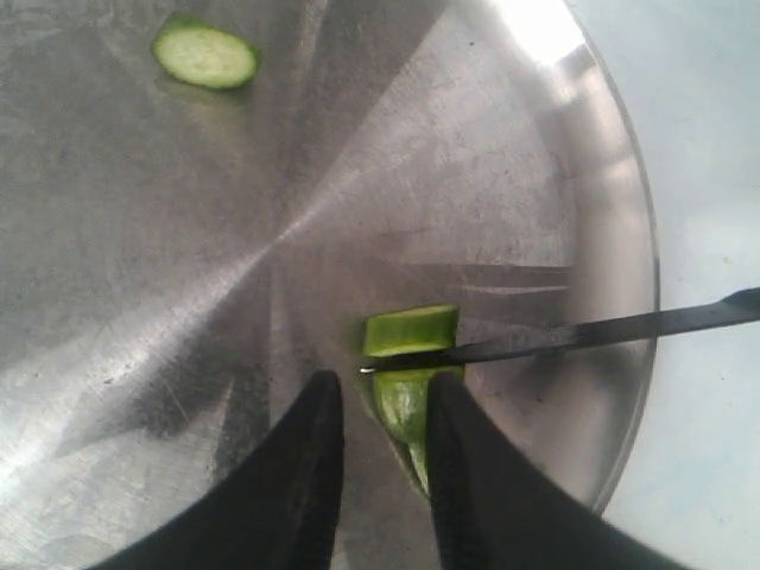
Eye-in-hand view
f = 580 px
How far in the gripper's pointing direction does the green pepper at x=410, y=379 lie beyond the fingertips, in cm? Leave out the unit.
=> 3.4
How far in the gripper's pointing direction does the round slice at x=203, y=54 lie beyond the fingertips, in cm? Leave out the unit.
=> 6.7
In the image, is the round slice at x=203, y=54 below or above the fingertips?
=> above
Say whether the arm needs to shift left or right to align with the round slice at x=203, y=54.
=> left
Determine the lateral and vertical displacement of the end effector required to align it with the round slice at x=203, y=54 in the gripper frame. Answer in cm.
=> left: 4.9, up: 6.8
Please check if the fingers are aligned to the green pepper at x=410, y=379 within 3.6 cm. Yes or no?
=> yes
